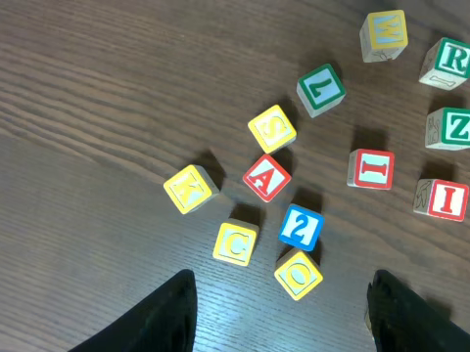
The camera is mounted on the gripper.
What's the range from the camera to the block at (320, 89)? (in mm) Number only. 257
Is the yellow cube at (270, 126)'s width under 10 mm? no
Compute the depth of the yellow cube at (270, 126) in camera coordinates. (in mm) Number only. 257
